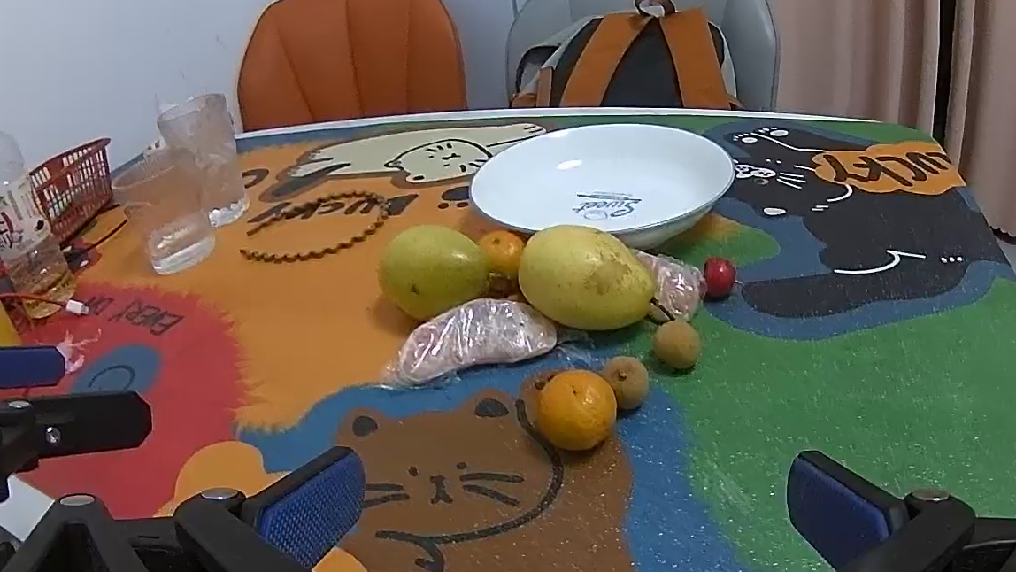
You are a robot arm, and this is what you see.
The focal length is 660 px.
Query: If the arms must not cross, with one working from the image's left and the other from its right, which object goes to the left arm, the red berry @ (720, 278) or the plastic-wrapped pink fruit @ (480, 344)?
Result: the plastic-wrapped pink fruit
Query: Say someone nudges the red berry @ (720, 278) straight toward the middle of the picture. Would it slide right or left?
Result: left
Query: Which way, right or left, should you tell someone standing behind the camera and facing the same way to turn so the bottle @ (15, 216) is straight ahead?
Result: left
